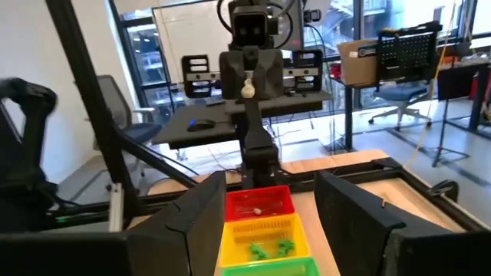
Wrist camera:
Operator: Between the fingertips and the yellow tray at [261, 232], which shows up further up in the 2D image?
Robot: the fingertips
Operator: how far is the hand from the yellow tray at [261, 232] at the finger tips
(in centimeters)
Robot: 43.8 centimeters
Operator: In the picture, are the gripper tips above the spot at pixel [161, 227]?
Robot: yes
